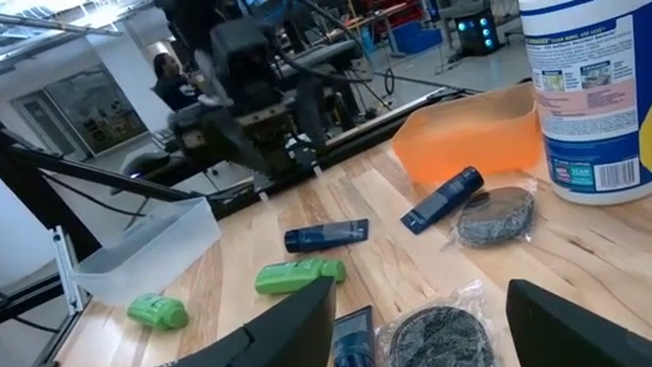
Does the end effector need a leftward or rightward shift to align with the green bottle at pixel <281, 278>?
left
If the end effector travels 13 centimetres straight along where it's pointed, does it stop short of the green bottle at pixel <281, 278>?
yes
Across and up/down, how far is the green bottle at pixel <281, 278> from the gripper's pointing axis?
12.1 centimetres left and 14.8 centimetres down
